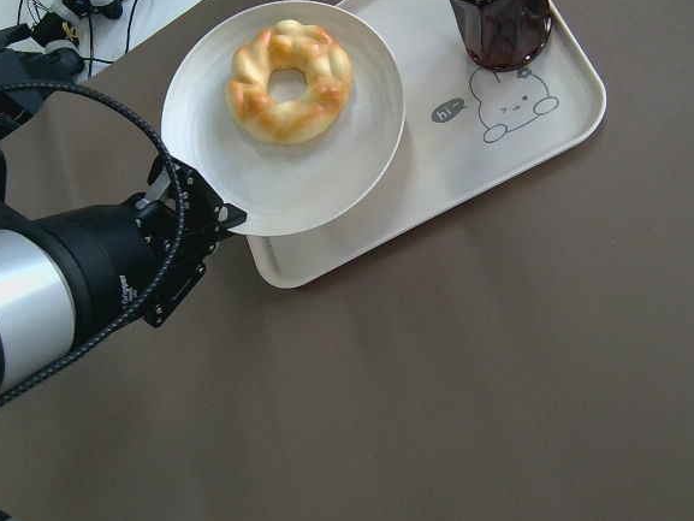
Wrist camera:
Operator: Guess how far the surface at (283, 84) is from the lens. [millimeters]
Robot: 457 mm
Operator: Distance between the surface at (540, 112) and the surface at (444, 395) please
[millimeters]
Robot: 225 mm
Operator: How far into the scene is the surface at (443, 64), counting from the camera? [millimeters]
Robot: 461 mm
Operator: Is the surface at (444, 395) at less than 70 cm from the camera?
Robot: yes
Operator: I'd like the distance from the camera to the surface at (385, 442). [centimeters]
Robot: 42.9 cm
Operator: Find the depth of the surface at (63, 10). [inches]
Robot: 31.1 in
